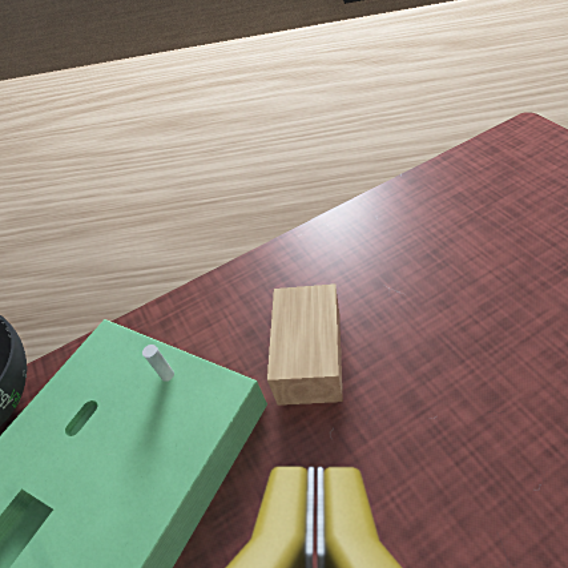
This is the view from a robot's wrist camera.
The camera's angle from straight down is 42°.
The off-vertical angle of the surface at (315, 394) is 0°.
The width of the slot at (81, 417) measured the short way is 1 centimeter.
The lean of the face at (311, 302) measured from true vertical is 90°.
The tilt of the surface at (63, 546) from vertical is 90°.
